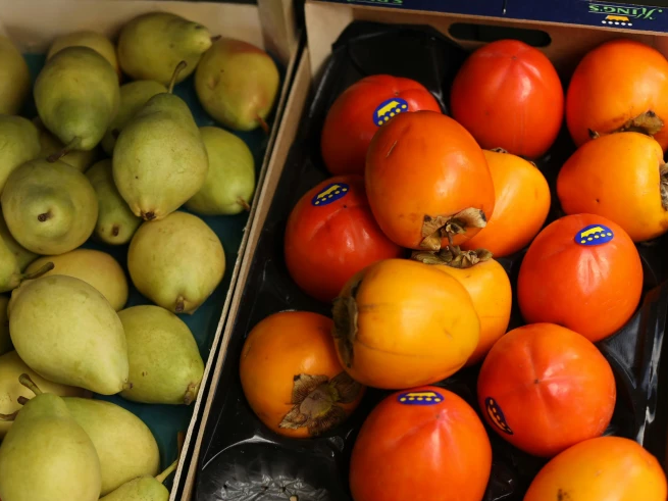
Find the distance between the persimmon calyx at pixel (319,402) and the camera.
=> Around 648 mm
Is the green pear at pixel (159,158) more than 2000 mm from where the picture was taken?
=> No
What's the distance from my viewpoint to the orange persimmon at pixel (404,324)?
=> Around 580 mm
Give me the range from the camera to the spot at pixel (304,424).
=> Around 655 mm
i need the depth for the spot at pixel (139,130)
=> Around 703 mm
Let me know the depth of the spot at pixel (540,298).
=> Around 658 mm
